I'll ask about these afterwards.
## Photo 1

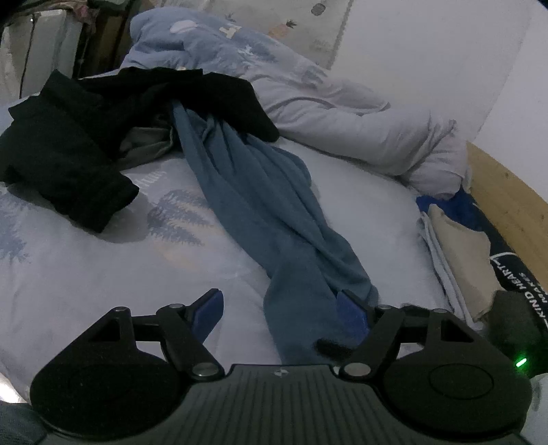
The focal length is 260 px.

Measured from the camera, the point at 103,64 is 792 millimetres away.
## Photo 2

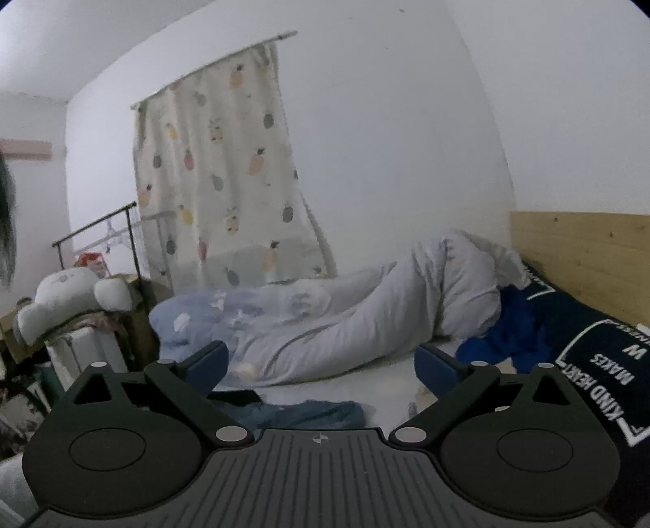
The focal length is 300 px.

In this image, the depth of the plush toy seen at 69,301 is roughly 1143 millimetres.
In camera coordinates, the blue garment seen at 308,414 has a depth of 754 millimetres.
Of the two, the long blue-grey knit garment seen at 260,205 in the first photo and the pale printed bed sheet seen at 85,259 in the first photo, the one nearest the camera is the pale printed bed sheet.
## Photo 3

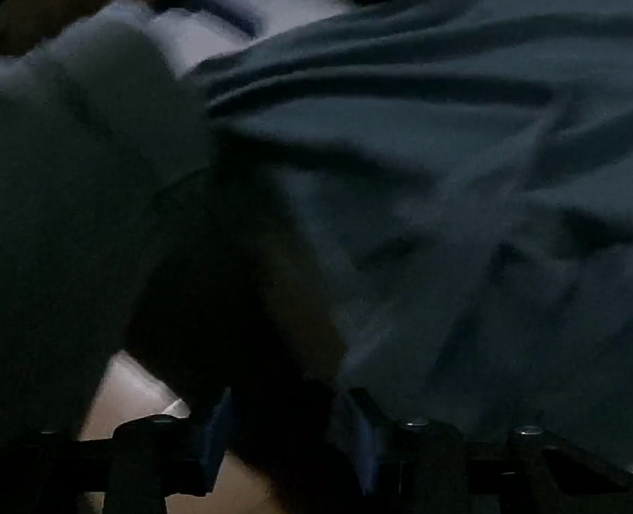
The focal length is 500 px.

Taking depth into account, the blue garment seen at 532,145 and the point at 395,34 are 172 millimetres apart.
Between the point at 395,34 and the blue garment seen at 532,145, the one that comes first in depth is the blue garment seen at 532,145.
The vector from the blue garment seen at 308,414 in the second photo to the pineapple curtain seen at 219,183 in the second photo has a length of 1315 millimetres.
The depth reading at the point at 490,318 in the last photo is 233 millimetres.
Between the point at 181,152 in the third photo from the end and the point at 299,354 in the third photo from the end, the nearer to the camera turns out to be the point at 299,354 in the third photo from the end.
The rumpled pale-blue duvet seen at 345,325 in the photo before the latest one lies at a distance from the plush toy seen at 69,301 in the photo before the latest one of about 1345 millimetres.
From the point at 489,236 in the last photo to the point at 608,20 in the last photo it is 267 millimetres.
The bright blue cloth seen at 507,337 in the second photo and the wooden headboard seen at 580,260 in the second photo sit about 378 millimetres from each other.
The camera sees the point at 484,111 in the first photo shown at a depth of 1044 millimetres.
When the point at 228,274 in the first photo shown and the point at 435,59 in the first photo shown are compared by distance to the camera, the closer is the point at 228,274 in the first photo shown.
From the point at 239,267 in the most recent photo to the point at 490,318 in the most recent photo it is 152 millimetres.
